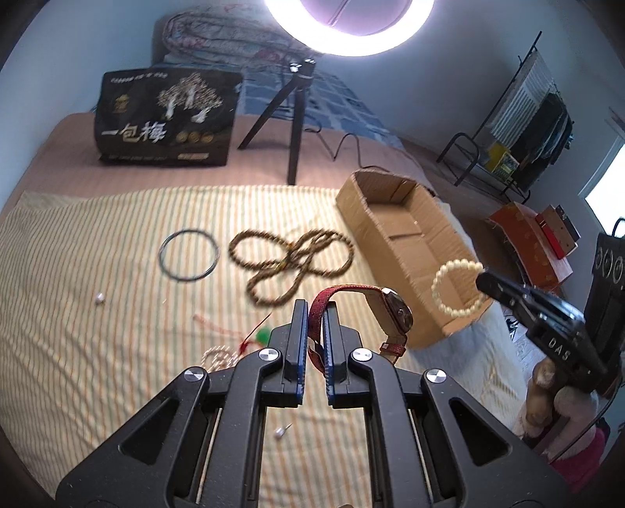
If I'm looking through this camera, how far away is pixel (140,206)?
~0.8 ft

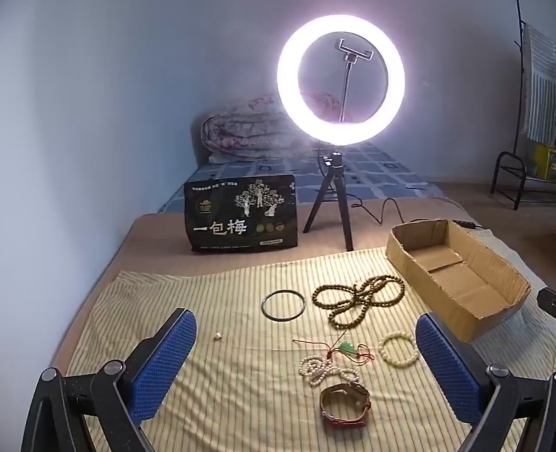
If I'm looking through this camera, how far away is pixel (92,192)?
~1.6 ft

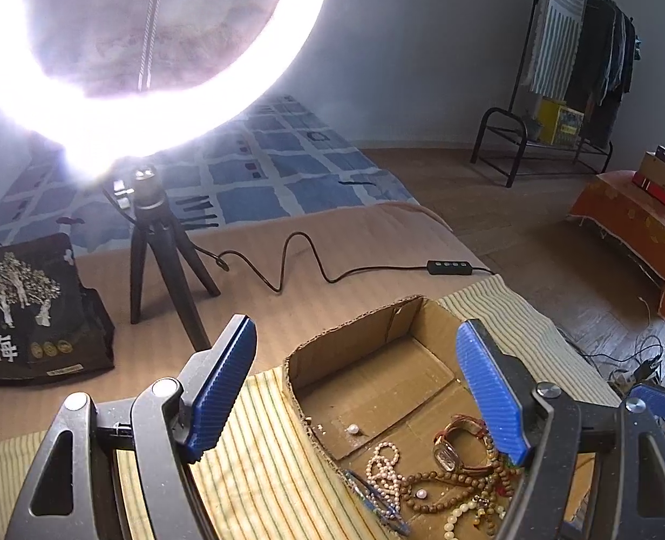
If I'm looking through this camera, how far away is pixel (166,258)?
~0.9 ft

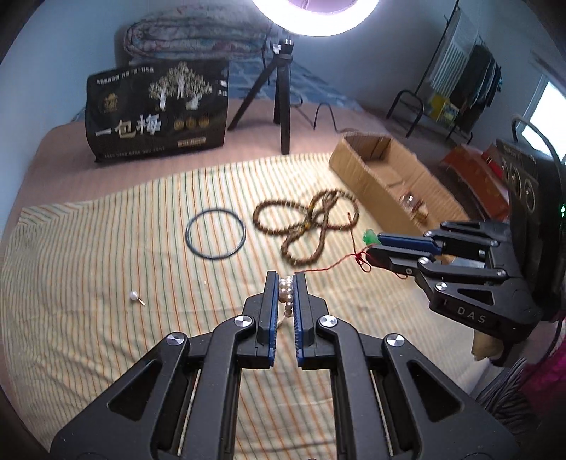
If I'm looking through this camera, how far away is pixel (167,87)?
~0.8 ft

